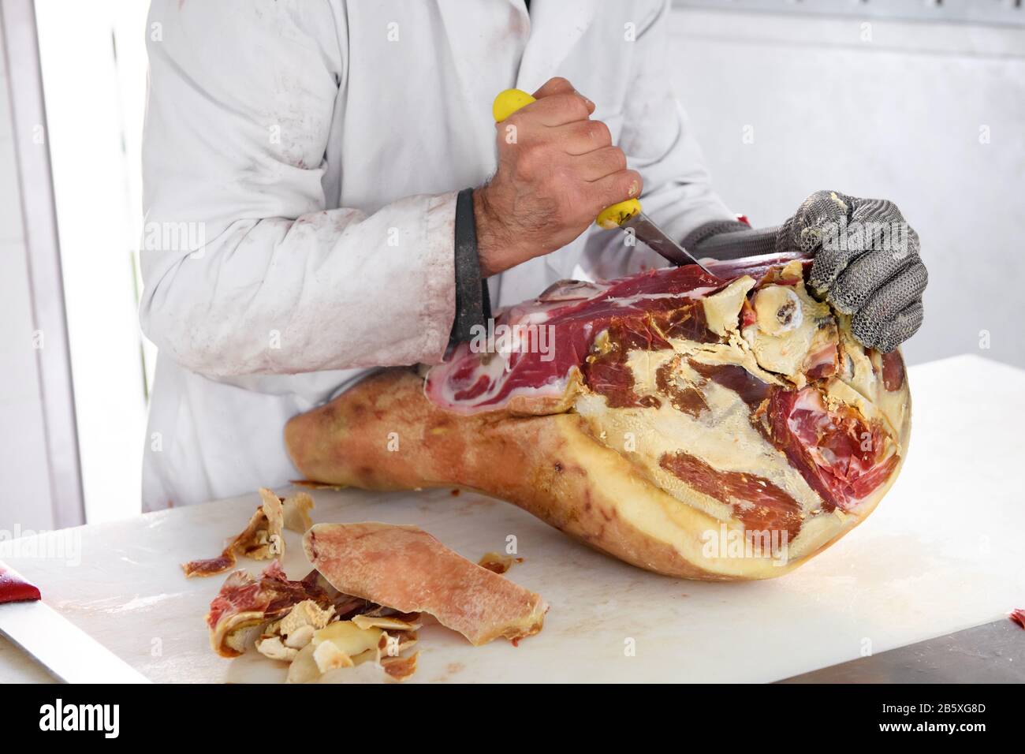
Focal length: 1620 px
Query: How long does the trimmed meat scrap at x=423, y=580 measure from end to end in meters? Reply in plain English.
Result: 0.21 m end to end.
Query: how big is the cured ham at x=644, y=419 lengthwise
[meters] Reply in plain English.
Result: Maybe 0.55 m.
Query: i need the depth for the metal mesh protective glove at x=840, y=261
[meters] Reply in plain English.
Result: It's roughly 1.42 m from the lens.
Query: How wide is the knife at x=614, y=212, for grasping purposes in meters? Reply in plain English.
Result: Something like 0.04 m.
Query: The metal mesh protective glove at x=840, y=261 — how wide is it in reality in meters? Reply in plain English.
Result: About 0.10 m, judging by the image.
